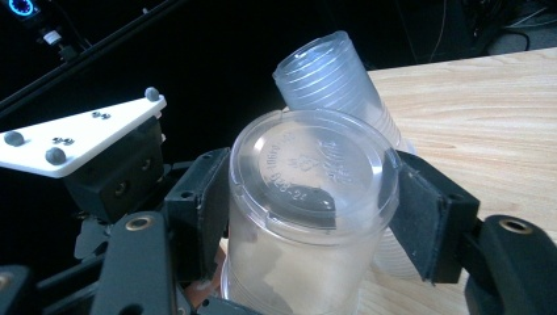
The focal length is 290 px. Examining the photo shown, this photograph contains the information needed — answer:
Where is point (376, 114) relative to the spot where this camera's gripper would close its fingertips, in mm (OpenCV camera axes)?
(49, -32, 56)

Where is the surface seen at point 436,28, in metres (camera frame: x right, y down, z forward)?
(0.745, -0.605, 1.329)

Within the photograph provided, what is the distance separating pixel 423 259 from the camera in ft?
0.250

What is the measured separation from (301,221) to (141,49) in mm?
939

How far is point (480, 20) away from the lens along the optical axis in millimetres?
1453

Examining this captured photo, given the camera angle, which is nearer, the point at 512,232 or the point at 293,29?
the point at 512,232

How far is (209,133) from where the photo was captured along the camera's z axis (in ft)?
3.405

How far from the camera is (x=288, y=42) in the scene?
3.941ft

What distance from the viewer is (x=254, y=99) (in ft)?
3.718

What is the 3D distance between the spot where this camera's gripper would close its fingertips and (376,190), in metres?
0.036

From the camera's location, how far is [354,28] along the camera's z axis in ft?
5.004

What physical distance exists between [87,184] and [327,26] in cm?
140.9

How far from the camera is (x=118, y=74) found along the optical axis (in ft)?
2.698

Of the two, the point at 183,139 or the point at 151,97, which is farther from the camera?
the point at 183,139

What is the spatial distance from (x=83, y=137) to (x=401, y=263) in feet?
0.729

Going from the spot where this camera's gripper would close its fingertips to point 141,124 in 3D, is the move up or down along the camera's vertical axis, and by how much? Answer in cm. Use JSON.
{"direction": "up", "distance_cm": 2.4}

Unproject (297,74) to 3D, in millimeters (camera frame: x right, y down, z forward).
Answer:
(11, -47, 162)

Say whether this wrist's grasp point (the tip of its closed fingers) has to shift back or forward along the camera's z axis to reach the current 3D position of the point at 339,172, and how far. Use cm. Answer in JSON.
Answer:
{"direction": "back", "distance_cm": 2.6}

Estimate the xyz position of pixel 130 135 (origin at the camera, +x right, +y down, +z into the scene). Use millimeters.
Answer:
(-79, -11, 153)

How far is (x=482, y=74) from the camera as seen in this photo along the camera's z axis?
0.375 m

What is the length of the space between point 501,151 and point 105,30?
94.0cm

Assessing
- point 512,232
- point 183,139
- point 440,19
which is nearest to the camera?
point 512,232

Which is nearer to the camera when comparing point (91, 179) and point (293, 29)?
point (91, 179)

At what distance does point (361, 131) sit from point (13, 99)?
908mm

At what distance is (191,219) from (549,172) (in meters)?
0.290

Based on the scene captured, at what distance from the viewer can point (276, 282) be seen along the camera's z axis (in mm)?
90

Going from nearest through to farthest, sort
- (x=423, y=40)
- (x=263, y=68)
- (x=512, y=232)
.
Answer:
(x=512, y=232), (x=263, y=68), (x=423, y=40)
